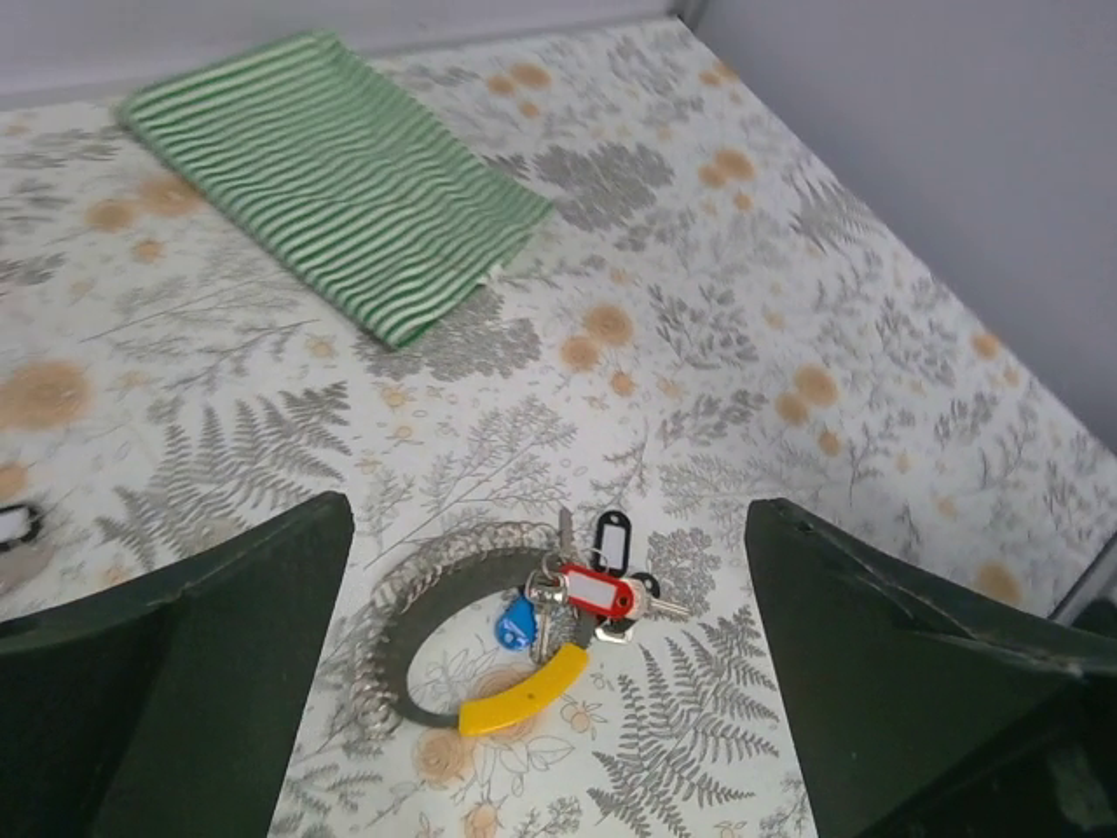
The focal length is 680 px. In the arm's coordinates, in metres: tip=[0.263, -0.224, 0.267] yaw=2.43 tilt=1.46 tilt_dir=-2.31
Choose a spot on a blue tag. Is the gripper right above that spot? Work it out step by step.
Blue tag: at (517, 624)
Going straight down, the gripper lands at: (407, 719)
Gap right in the image ≈ 0.055 m
Gap up in the image ≈ 0.054 m
Image right, in the arm's axes = (cos(yaw), sin(yaw)) = (cos(2.43), sin(2.43)) = (-0.757, 0.653)
Image up, in the arm's axes = (-sin(yaw), cos(yaw)) = (-0.653, -0.757)
Move = gap right × image right + gap up × image up = 0.055 × (-0.757, 0.653) + 0.054 × (-0.653, -0.757) = (-0.077, -0.005) m
Goal = tip + move = (0.263, -0.224) + (-0.077, -0.005) = (0.186, -0.229) m
Distance to move = √((-0.077)² + (-0.005)²) = 0.077 m
Lined up (within 0.02 m)? 0.077 ≥ 0.02, so no
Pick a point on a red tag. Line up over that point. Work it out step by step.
Red tag: at (596, 592)
Going straight down, the gripper lands at: (407, 719)
Gap right in the image ≈ 0.098 m
Gap up in the image ≈ 0.072 m
Image right, in the arm's axes = (cos(yaw), sin(yaw)) = (cos(2.43), sin(2.43)) = (-0.757, 0.653)
Image up, in the arm's axes = (-sin(yaw), cos(yaw)) = (-0.653, -0.757)
Move = gap right × image right + gap up × image up = 0.098 × (-0.757, 0.653) + 0.072 × (-0.653, -0.757) = (-0.121, 0.009) m
Goal = tip + move = (0.263, -0.224) + (-0.121, 0.009) = (0.142, -0.215) m
Distance to move = √((-0.121)² + 0.009²) = 0.121 m
Lined up already (within 0.02 m)? 0.121 ≥ 0.02, so no
